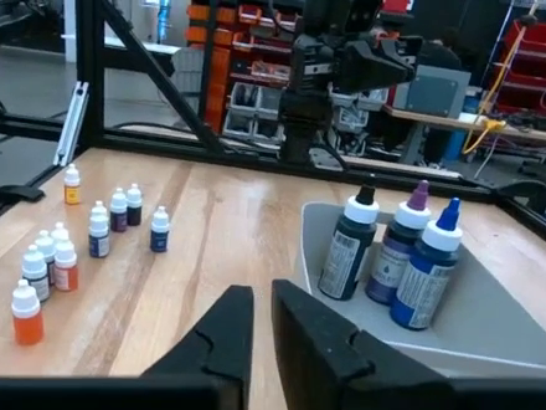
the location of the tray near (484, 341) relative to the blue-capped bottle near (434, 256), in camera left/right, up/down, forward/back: 0.020 metres right, 0.059 metres down and 0.032 metres back
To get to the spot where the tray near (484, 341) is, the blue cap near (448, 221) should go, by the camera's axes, 0.011 metres right, 0.086 metres down and 0.027 metres back.
